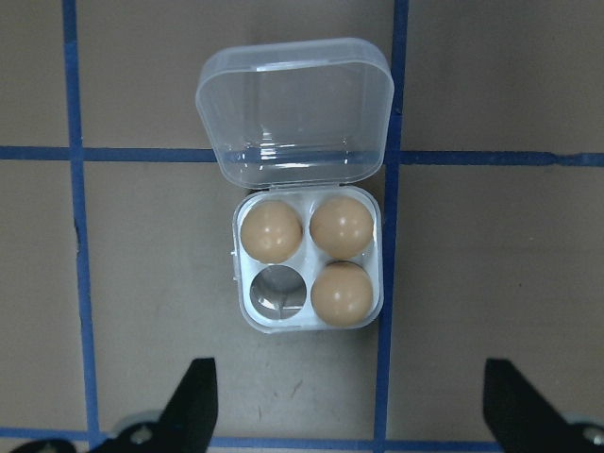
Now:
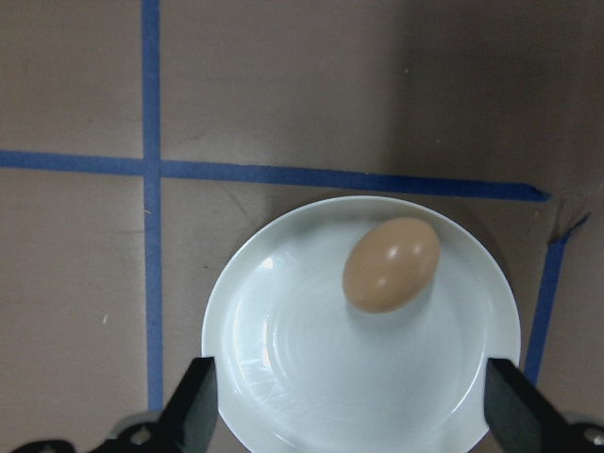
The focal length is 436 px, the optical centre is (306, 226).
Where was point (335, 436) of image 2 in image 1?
out of view
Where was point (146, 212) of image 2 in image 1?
out of view
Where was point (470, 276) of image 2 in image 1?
out of view
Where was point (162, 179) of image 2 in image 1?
out of view
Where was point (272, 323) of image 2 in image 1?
out of view
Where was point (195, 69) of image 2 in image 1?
[415, 387]
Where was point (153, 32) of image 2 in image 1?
[387, 367]
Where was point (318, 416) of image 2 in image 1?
out of view
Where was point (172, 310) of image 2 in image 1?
out of view
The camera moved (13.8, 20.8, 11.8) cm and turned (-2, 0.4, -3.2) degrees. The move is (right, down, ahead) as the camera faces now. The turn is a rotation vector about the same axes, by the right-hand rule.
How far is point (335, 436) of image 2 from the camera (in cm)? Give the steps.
Same point in image 1: out of view, so can't triangulate
Estimated depth ≈ 27.7 cm
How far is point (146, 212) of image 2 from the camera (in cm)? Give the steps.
Same point in image 1: out of view, so can't triangulate
Estimated depth ≈ 25.6 cm
